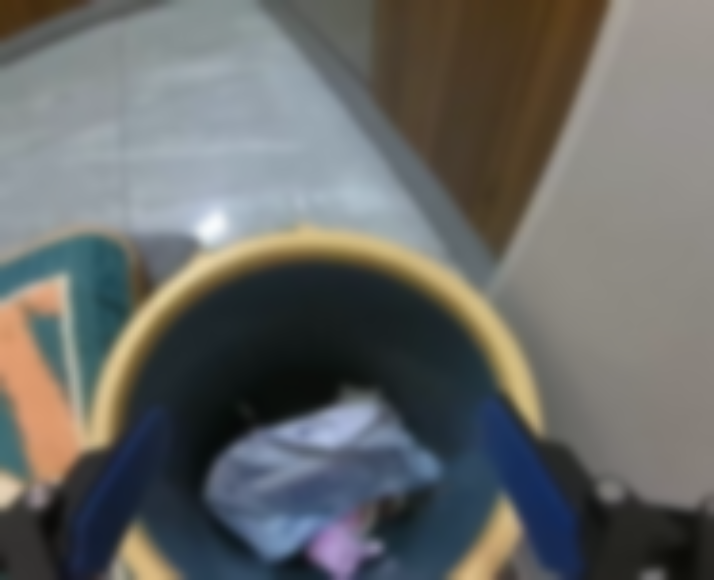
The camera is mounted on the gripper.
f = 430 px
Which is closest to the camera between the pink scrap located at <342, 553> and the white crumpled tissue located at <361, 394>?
The pink scrap.
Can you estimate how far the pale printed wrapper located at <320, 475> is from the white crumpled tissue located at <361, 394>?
About 0.11 meters.
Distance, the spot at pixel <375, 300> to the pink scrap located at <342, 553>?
About 0.23 meters.
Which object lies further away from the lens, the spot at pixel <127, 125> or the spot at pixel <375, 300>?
The spot at pixel <127, 125>.
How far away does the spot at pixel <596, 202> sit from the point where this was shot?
About 0.19 meters.
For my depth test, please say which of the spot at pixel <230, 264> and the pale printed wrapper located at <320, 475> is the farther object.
The pale printed wrapper located at <320, 475>.
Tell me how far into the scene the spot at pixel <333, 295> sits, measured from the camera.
About 0.31 meters.
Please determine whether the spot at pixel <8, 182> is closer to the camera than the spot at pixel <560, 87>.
No.
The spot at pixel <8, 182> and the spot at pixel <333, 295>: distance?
About 0.85 meters.
